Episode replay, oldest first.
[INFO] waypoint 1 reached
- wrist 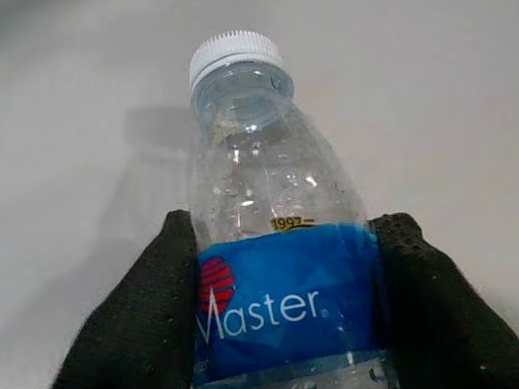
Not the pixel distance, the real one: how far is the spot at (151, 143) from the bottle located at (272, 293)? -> Around 3.9in
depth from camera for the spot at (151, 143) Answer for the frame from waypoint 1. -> Around 6.2in
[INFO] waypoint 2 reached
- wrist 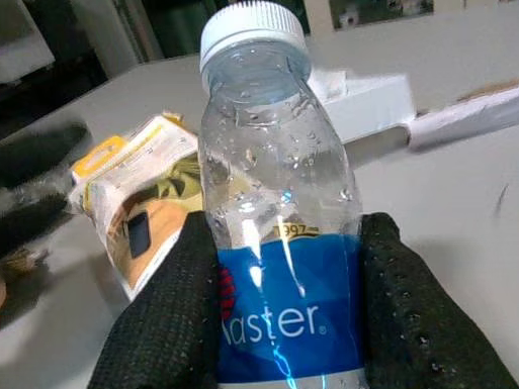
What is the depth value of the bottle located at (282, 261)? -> Around 3.0in
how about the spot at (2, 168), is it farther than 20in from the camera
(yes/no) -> No
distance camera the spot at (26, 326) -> Around 9.6in
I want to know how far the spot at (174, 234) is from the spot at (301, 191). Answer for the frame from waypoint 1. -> Around 1.2in
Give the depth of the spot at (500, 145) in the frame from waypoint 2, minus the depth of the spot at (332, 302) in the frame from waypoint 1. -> 7.2in
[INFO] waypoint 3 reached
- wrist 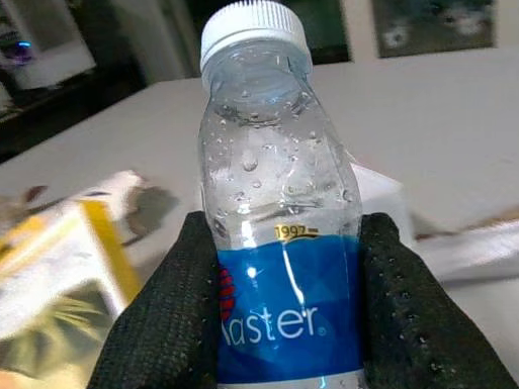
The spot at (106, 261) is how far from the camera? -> Around 7.9in
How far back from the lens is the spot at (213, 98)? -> Around 3.8in
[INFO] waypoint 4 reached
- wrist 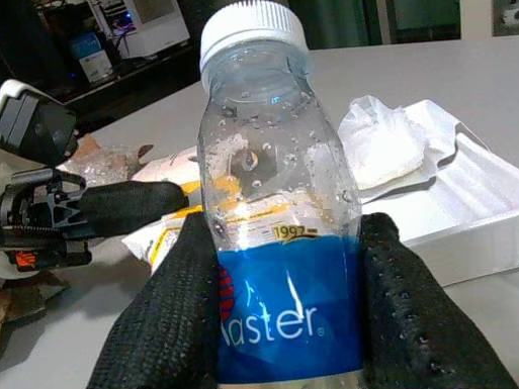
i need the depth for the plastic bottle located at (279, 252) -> Around 2.9in
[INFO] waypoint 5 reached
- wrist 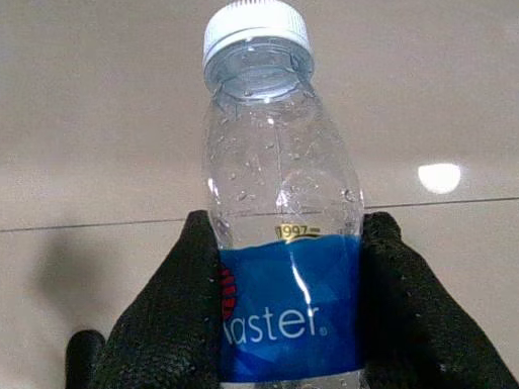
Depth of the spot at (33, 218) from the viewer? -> Around 26.7in
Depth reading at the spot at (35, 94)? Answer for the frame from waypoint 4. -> Around 9.5in
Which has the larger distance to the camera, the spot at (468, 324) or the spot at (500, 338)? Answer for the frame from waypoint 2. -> The spot at (500, 338)
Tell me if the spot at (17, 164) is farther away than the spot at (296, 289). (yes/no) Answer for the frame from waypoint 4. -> Yes
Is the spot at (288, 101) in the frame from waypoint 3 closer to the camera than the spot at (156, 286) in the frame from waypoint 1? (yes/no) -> No
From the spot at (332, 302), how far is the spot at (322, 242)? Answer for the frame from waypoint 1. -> Around 0.5in
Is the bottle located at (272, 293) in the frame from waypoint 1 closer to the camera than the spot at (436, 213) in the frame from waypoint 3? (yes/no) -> Yes
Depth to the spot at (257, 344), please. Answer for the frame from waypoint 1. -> Around 2.9in
